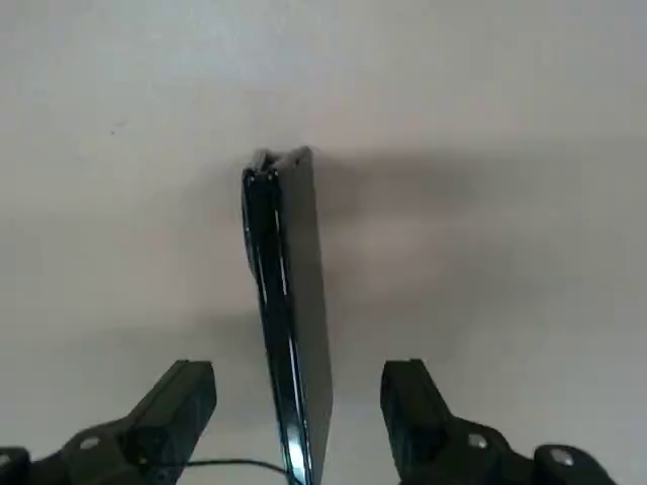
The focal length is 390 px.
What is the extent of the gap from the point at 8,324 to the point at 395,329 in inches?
8.85

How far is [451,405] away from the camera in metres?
0.243

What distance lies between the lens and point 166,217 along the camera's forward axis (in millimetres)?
202

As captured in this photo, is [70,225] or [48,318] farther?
[48,318]

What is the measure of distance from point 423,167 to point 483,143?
0.031 metres

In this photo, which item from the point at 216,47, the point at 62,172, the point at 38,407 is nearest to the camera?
the point at 216,47

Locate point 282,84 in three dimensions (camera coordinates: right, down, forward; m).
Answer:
(-0.020, -0.075, 0.179)

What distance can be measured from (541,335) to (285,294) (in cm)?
16.8

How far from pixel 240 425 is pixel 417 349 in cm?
12.4

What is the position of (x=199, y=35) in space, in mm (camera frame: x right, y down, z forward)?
(-56, -94, 172)

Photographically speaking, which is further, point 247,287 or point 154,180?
point 247,287

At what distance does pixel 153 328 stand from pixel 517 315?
0.209 m

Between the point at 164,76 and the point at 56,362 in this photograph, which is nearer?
the point at 164,76

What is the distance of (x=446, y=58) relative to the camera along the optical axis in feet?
0.573

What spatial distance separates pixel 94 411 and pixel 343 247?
19.4 cm

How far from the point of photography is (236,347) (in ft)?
0.753

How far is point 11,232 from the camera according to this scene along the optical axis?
0.675 feet

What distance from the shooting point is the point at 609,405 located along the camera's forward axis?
0.242 m

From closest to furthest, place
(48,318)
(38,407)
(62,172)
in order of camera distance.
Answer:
(62,172)
(48,318)
(38,407)

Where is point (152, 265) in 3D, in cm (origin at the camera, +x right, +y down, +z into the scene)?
(-9.5, 1.0, 21.1)

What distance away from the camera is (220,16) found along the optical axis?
0.557 ft

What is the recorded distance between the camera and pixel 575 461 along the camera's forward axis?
0.083 m

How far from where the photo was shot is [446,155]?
189 millimetres
